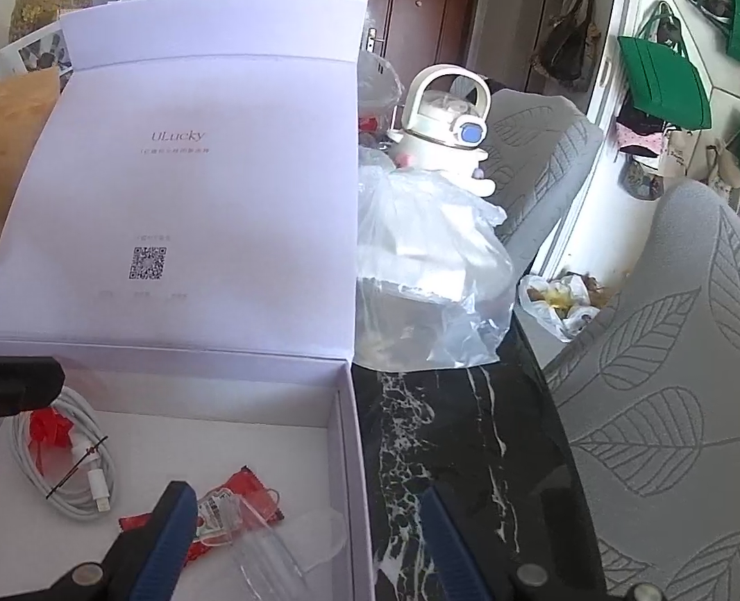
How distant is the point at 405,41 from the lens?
3.297m

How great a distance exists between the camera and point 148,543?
0.072 m

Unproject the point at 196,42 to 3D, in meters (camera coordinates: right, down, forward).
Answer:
(-0.115, -0.197, 0.254)

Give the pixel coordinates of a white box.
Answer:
(356,486)

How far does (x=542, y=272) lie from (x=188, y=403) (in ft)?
6.693

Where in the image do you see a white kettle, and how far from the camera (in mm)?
[450, 125], 390 mm

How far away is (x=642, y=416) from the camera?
32.0 centimetres

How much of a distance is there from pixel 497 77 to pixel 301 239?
3416 mm

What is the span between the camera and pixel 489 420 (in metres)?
0.277

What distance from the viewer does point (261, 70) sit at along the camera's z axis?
26.6 centimetres

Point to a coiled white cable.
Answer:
[68,459]

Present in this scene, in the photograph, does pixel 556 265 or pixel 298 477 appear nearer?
pixel 298 477

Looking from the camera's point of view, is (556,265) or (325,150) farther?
(556,265)

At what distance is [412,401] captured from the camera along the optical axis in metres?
0.277

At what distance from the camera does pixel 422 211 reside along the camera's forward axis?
0.260 meters

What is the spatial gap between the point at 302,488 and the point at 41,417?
0.471 feet

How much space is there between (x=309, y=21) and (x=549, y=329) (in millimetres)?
1825

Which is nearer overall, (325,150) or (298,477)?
(298,477)

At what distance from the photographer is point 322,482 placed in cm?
21.0

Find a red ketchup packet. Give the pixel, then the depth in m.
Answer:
(253, 484), 0.195 m

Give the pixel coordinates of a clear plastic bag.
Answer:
[422,264]

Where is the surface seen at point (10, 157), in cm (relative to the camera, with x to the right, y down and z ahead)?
(-25.0, -12.1, 21.6)
